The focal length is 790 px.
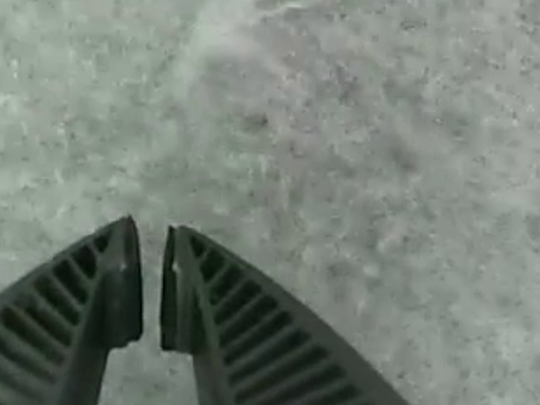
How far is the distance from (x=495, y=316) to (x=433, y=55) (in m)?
0.056

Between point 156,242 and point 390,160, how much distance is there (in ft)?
0.170

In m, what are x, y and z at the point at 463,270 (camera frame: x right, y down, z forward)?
(0.039, 0.014, 0.168)

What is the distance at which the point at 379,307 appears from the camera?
0.531 feet

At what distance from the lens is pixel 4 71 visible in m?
0.149

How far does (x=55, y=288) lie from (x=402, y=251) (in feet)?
0.257

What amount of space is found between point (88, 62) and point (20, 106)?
1.6 cm

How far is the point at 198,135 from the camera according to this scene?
6.18 inches

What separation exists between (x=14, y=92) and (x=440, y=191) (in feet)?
0.293

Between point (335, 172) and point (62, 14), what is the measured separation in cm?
6.4

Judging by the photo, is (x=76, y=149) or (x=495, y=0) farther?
(x=495, y=0)

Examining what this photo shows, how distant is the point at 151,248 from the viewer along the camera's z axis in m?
0.152

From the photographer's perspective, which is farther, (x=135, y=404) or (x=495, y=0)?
(x=495, y=0)

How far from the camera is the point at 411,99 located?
6.70 inches

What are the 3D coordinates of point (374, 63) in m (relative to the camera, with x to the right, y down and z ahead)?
(0.022, -0.030, 0.169)

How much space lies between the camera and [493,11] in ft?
0.586

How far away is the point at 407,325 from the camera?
0.163m

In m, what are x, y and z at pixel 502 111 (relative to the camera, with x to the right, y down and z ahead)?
(0.050, -0.020, 0.175)

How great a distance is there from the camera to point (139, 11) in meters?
0.158

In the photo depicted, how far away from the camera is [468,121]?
17.3 cm
